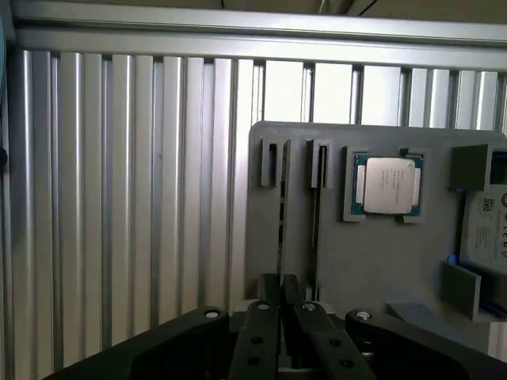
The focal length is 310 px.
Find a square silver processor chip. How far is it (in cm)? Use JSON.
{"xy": [390, 177], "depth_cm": 23.3}
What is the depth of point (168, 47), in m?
0.243
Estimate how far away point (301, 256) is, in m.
0.249
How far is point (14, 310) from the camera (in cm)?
25.2
